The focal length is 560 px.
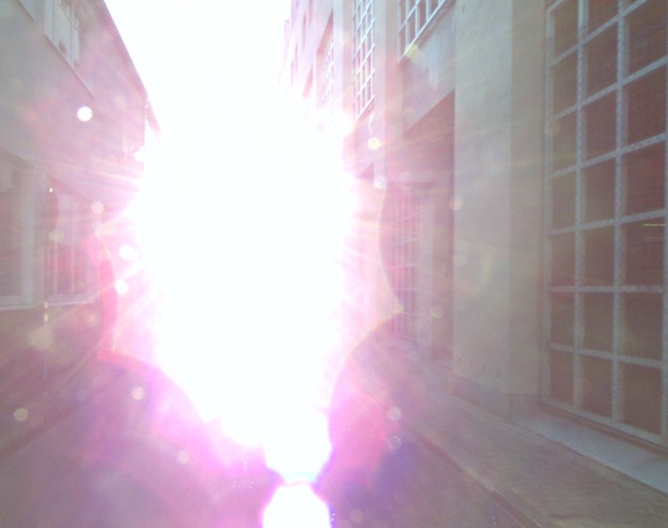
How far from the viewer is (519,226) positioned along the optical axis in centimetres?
653

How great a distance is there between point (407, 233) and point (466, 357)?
7.28 meters

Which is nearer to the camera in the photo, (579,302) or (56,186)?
(579,302)

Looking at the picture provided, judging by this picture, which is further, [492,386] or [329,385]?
[329,385]

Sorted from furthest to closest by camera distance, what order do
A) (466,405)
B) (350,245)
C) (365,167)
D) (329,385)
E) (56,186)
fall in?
(350,245)
(365,167)
(329,385)
(56,186)
(466,405)

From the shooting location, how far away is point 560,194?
656 centimetres

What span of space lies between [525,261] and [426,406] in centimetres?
242

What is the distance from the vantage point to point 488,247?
6998mm

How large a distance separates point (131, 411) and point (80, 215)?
5.04 metres

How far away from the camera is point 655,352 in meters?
5.01

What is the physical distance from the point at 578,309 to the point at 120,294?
1301 centimetres

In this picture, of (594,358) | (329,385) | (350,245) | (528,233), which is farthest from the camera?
(350,245)

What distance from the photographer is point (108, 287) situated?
50.2 feet

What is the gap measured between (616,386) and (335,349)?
9.61 m

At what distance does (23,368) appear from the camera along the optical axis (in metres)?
7.07

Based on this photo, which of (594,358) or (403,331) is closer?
(594,358)

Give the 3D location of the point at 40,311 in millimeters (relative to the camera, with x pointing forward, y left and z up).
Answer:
(7728, 4434, -706)

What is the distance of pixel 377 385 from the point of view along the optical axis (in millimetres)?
9207

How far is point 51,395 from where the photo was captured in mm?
7496

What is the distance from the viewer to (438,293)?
465 inches

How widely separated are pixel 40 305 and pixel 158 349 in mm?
7082

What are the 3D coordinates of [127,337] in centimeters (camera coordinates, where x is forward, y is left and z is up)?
(1554, 616, -218)

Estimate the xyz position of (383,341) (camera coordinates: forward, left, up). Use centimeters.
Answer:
(1606, -121, -218)
